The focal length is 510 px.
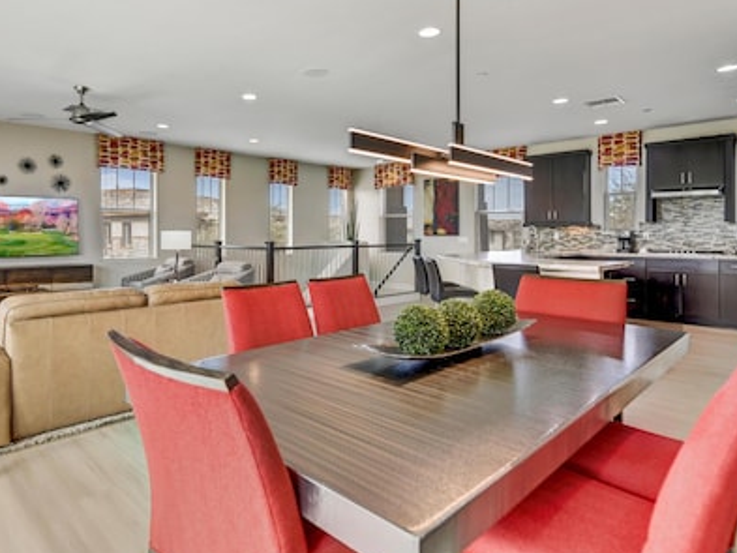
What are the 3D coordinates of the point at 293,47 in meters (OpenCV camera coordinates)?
(-0.60, -1.79, 3.77)

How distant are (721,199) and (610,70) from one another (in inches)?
134

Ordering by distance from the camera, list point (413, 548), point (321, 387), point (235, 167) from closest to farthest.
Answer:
point (413, 548) < point (321, 387) < point (235, 167)

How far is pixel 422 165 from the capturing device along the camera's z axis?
2561 millimetres

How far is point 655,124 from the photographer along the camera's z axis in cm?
687

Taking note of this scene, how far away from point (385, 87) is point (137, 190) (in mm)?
4628

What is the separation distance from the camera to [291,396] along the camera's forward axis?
140cm

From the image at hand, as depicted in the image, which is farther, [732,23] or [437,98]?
[437,98]

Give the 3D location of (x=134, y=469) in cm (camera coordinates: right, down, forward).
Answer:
(-118, 96, 250)

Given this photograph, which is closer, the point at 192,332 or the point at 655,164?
the point at 192,332

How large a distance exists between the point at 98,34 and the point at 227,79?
4.35ft

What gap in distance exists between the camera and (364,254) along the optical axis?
10453 millimetres

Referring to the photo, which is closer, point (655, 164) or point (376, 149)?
point (376, 149)

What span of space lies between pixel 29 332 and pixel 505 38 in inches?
145

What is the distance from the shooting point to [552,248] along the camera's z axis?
8217 mm

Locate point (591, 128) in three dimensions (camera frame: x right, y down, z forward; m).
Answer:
(2.94, -2.02, 7.04)

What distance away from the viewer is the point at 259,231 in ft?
30.0

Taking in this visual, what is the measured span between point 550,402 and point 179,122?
6116mm

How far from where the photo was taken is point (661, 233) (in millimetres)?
7304

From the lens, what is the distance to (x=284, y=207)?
9632mm

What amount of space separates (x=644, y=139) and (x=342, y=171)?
5400 mm

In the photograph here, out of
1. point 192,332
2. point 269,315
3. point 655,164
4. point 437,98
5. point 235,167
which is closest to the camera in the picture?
point 269,315

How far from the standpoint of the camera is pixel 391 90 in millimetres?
4978
